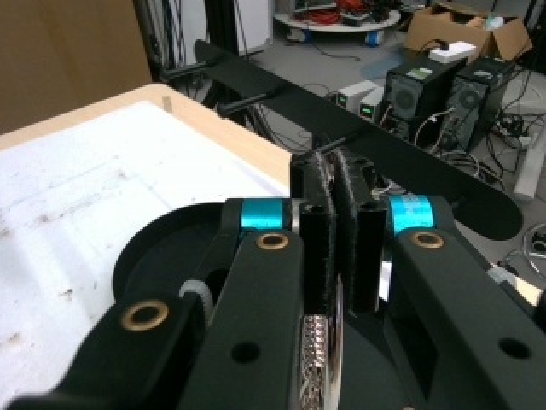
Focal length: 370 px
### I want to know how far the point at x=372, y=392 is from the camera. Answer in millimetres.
270

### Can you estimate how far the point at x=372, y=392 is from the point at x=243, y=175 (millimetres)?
293

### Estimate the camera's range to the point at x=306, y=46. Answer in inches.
103.4

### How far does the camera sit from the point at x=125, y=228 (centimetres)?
41.2

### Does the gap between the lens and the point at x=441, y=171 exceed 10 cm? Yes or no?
yes

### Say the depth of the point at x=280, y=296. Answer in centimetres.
6.1

